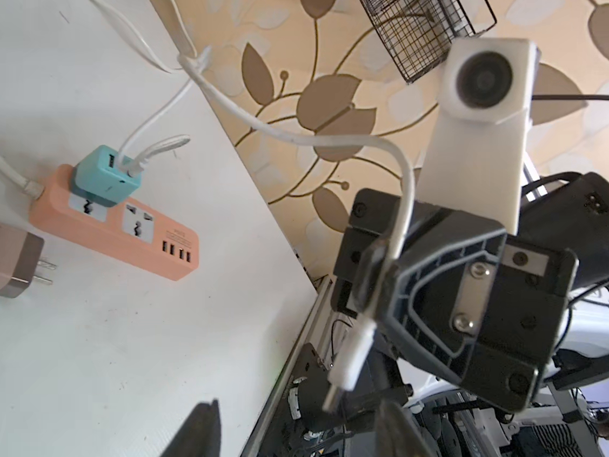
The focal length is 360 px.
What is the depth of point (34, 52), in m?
0.379
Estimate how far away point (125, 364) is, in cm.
31.4
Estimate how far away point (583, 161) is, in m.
0.585
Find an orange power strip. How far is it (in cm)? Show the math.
Position in the image: (125, 231)
Endpoints: (44, 191), (193, 270)
Size in pixels = sqrt((193 - 44)**2 + (270 - 191)**2) = 169 px
True size ~ 15.1 cm
Distance = focal length * true size / size in pixels = 360 * 15.1 / 169 = 32.2 cm
